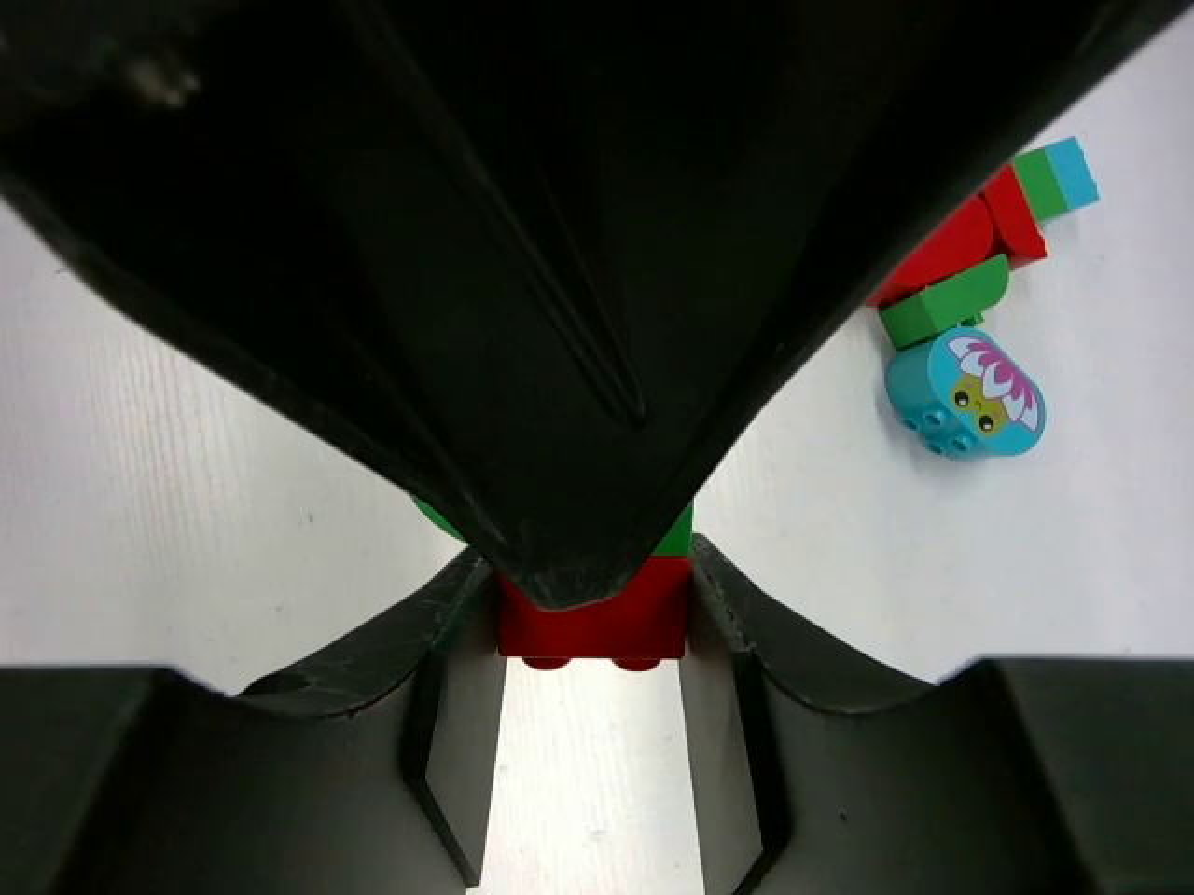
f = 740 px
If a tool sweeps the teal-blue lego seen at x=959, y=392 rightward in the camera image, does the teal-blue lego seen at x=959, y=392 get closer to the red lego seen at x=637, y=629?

no

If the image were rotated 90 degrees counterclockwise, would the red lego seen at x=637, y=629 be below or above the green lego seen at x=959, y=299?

below

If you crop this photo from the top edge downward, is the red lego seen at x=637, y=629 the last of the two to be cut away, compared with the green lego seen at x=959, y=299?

yes

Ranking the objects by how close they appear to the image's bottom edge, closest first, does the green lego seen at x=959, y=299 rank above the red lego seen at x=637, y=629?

no

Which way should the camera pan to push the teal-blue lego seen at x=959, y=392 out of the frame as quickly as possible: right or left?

left

